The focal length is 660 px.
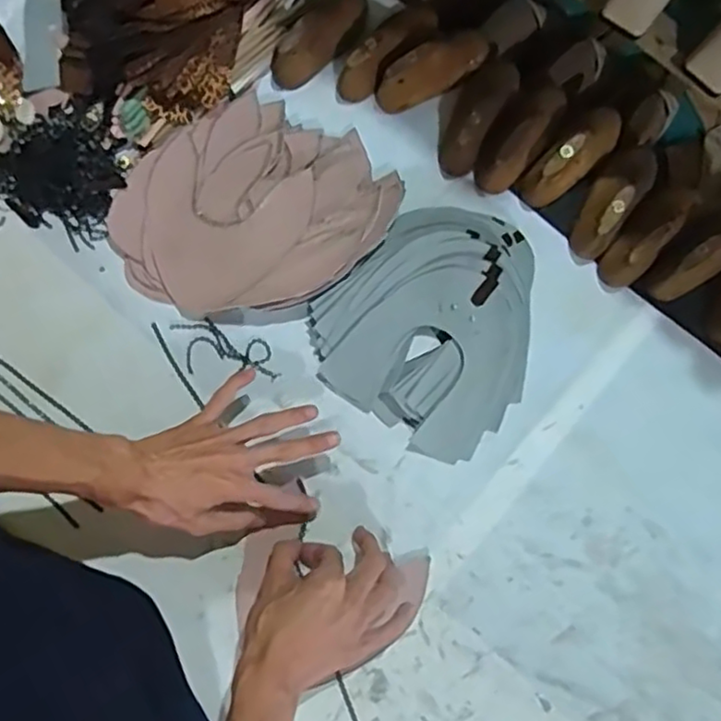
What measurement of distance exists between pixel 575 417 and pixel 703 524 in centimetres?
15.3

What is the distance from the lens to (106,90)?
0.66 meters

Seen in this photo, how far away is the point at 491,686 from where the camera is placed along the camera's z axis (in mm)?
602

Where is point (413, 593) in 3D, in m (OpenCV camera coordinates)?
(0.046, 0.211, 0.603)

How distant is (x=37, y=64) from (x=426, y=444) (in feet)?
1.82

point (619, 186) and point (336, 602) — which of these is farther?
point (619, 186)

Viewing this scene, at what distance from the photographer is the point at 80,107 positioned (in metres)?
0.68

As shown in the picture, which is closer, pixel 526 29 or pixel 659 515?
pixel 659 515

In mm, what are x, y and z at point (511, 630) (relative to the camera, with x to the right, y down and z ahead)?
(136, 246, 613)

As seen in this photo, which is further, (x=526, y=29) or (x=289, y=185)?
(x=526, y=29)

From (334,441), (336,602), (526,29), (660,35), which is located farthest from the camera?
(526,29)

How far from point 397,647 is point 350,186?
1.467ft

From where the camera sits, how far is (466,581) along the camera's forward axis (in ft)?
2.04

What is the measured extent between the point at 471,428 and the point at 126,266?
376 mm

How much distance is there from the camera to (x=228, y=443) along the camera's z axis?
1.825 feet

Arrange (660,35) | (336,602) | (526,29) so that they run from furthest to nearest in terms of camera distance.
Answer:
(526,29) > (660,35) > (336,602)

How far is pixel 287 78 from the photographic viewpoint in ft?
2.36

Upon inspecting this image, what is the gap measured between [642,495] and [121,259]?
562 millimetres

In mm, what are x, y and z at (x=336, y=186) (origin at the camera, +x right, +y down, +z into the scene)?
(-26, -175, 675)

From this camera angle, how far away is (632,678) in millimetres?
612

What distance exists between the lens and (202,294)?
640mm

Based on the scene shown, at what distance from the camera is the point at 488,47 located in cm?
73.4

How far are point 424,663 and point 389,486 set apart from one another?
0.524 ft
